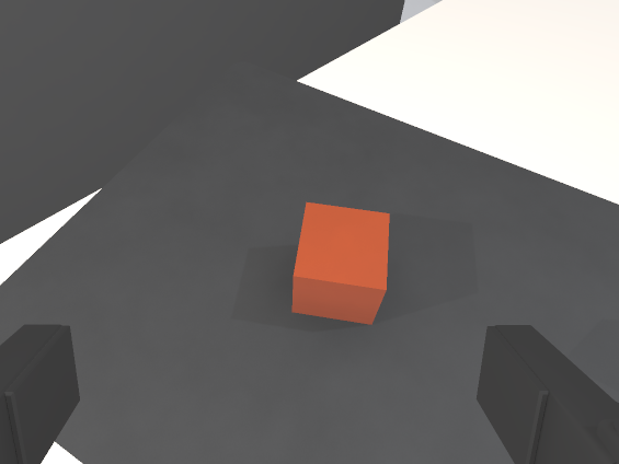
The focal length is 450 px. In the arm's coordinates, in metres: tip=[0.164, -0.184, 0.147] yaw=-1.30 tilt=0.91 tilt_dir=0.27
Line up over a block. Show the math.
Block: at (341, 263)
Where the gripper would land if it went straight down: (282, 452)
Error right in the image: about 0.034 m
Error up in the image: about 0.087 m
Image right, in the arm's axes = (cos(yaw), sin(yaw)) = (cos(-1.30), sin(-1.30)) = (0.267, -0.964)
Image up, in the arm's axes = (-sin(yaw), cos(yaw)) = (0.964, 0.267)
Move = error right * image right + error up * image up = 0.034 * (0.267, -0.964) + 0.087 * (0.964, 0.267) = (0.093, -0.010) m
New position = tip + move = (0.164, -0.184) + (0.093, -0.010) = (0.257, -0.194) m
Length of the move = sqrt(0.093^2 + (-0.010)^2) = 0.094 m
Lined up before moving (within 0.02 m)? 0.094 >= 0.02, so no
